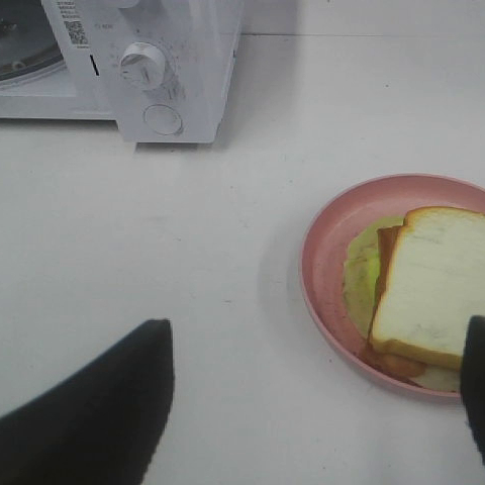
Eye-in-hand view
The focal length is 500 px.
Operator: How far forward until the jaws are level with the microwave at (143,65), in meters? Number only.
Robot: 0.349
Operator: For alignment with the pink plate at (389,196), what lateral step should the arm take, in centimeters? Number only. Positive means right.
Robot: 7.3
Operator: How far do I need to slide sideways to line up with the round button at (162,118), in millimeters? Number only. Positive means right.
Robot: -143
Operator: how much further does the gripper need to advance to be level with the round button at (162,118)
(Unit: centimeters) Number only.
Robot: 39.5
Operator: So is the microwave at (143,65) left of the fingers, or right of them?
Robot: left
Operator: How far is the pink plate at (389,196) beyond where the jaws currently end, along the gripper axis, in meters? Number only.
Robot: 0.341
